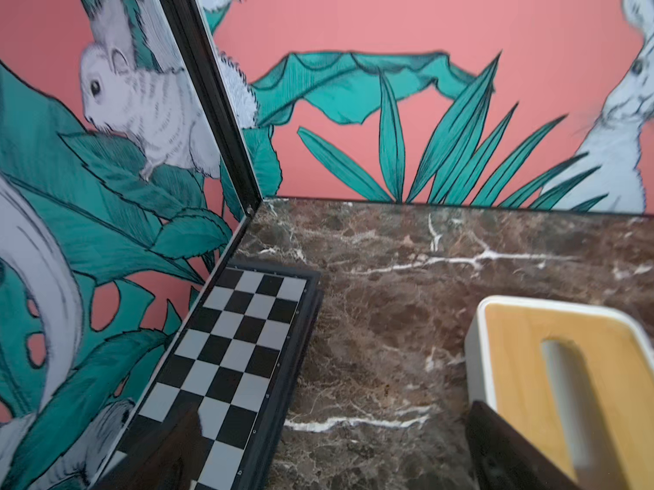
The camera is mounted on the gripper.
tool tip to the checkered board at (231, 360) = 0.223 m
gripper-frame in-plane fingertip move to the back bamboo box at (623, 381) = right by 0.234 m, down by 0.103 m
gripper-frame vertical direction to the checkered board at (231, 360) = down
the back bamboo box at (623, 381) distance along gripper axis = 0.101 m
